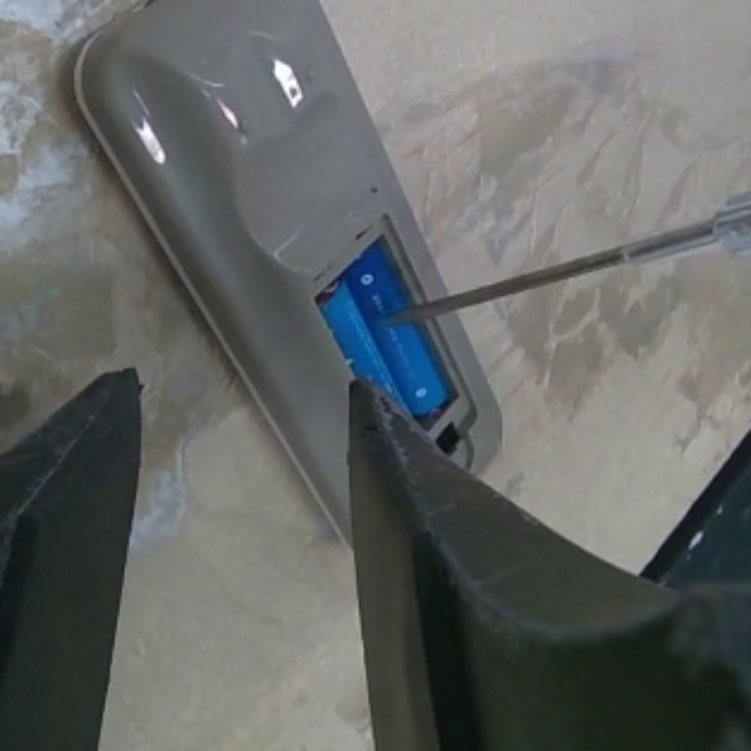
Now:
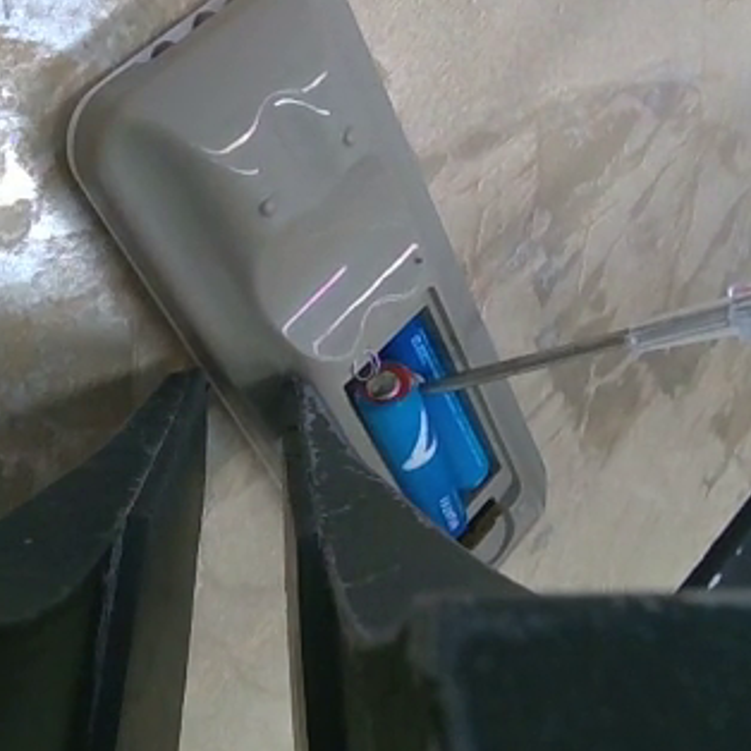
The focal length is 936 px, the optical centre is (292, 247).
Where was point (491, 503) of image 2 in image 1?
[451, 428]
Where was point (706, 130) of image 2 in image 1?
[646, 105]
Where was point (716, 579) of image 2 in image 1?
[697, 538]
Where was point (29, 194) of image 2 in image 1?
[15, 150]
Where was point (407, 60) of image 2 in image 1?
[347, 39]
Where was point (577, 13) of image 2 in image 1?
out of view
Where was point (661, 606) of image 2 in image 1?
on the gripper
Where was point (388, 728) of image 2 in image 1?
on the gripper
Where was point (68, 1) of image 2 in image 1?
out of view
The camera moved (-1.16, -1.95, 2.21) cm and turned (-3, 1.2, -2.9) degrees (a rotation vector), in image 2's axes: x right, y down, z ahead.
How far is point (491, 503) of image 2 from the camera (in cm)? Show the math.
Match in image 1: (451, 428)
Lens distortion: small
Corrected for the turn = (451, 428) rotated by (3, -1.2, 2.9) degrees = (422, 384)
Parallax in y = 384 − 503 = -119 px
Pixels from centre = 384 − 247 = 137 px
Depth = (focal length × move down − pixels from centre × move ahead) / parallax = (936 × (-1.95) − 137 × 2.21) / (-119) = (-1825.2 − 302.77) / (-119) = -2127.97 / (-119) = 17.9 cm
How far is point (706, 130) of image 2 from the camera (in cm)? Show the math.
Match in image 1: (646, 105)
Lens distortion: small
Corrected for the turn = (646, 105) rotated by (3, -1.2, 2.9) degrees = (635, 73)
Parallax in x = 635 − 706 = -71 px
Pixels from centre = 635 − 292 = 343 px
Depth = (focal length × move right − pixels from centre × move ahead) / parallax = (936 × (-1.16) − 343 × 2.21) / (-71) = (-1085.76 − 758.03) / (-71) = -1843.79 / (-71) = 26.0 cm
